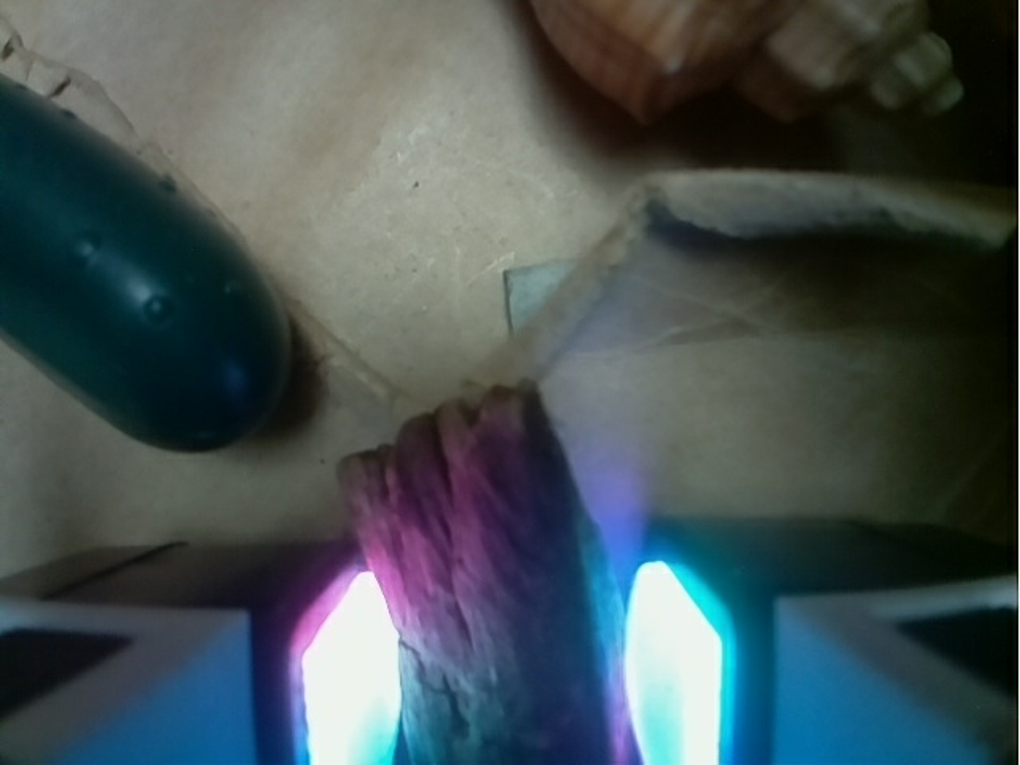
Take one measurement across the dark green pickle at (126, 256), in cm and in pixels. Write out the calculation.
Real span ≈ 1.9 cm
Endpoints: (40, 368), (176, 193)
Span in the image = √((176 - 40)² + (368 - 193)²) = 222 px
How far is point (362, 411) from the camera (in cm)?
6.0
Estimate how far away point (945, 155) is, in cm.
5.4
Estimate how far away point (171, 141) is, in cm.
5.8
